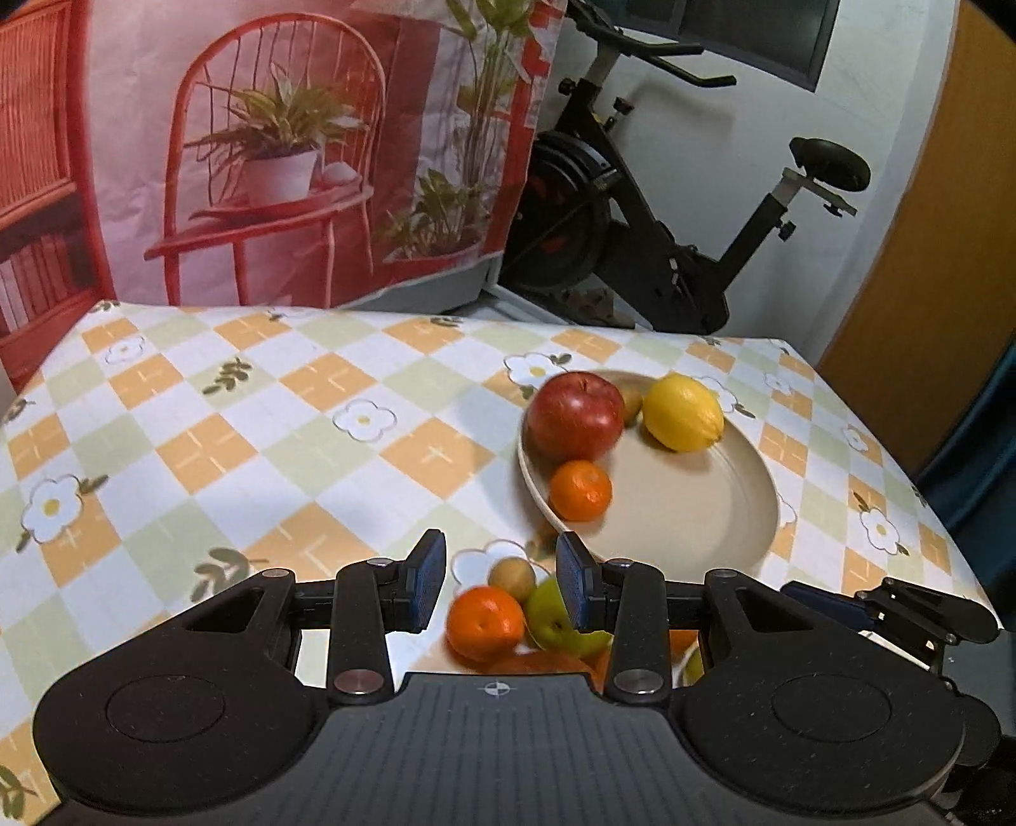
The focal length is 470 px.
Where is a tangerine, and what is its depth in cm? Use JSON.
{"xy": [580, 486], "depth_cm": 26.7}
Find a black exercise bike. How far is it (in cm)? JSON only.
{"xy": [566, 236], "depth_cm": 128.1}
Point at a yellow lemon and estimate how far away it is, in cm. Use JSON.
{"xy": [682, 414], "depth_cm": 31.9}
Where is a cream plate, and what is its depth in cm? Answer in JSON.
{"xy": [689, 514], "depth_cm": 30.6}
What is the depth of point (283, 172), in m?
0.65
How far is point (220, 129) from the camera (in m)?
0.50
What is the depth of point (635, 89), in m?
1.16
